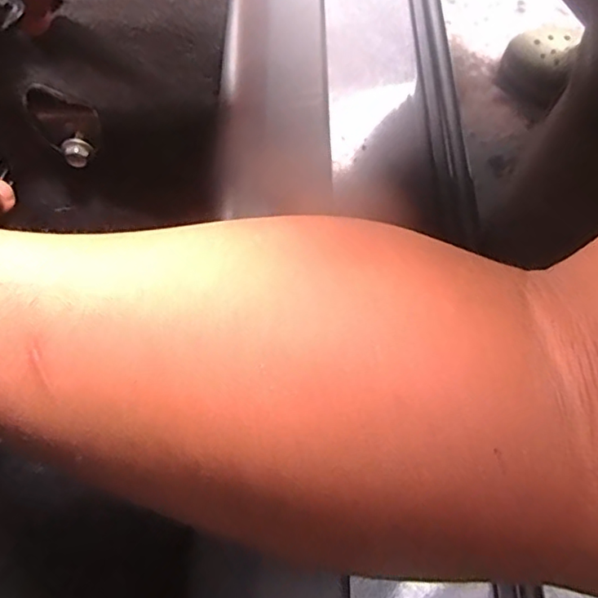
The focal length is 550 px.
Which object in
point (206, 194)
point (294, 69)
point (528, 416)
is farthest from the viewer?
point (206, 194)

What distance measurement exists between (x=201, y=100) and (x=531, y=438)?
0.26 metres

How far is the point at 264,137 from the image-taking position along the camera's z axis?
26.5cm

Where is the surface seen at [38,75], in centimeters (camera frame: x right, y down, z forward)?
(-14.1, -12.1, 29.5)

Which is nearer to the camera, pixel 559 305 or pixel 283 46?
pixel 559 305

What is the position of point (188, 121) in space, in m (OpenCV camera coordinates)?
(-0.062, -0.099, 0.306)

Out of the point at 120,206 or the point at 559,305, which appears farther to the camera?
the point at 120,206

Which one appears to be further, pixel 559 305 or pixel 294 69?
pixel 294 69

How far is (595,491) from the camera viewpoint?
0.11m

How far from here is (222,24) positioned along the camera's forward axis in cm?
31.2

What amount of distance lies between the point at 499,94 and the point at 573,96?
19.63 inches

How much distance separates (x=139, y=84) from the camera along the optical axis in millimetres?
303

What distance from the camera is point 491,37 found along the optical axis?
0.79 metres

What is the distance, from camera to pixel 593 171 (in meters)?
0.28

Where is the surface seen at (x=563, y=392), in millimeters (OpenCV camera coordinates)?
(57, 20, 119)

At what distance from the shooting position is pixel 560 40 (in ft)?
2.42

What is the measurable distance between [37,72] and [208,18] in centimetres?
9.9

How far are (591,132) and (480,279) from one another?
0.617 ft

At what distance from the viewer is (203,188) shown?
1.024ft

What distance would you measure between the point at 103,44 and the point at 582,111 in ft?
0.87

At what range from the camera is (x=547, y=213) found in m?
0.28

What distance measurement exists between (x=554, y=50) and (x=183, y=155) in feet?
2.09

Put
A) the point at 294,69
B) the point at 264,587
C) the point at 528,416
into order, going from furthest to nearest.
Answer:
the point at 294,69, the point at 264,587, the point at 528,416
